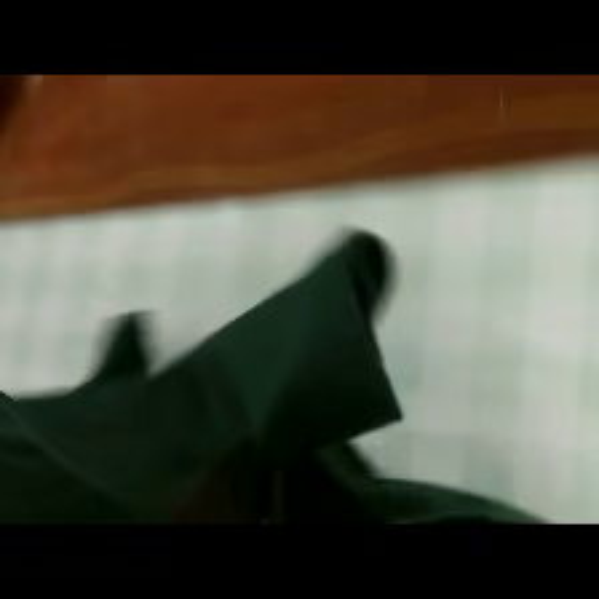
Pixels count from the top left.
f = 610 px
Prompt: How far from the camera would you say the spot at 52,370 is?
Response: approx. 68.6 cm

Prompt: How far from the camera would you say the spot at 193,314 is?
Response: approx. 61.2 cm

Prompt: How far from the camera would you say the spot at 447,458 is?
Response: approx. 47.8 cm

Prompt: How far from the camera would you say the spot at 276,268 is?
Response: approx. 57.7 cm

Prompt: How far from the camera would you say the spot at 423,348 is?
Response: approx. 50.1 cm

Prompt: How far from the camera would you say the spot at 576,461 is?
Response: approx. 43.9 cm

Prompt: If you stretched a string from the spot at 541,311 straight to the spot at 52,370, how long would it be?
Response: approx. 50.1 cm

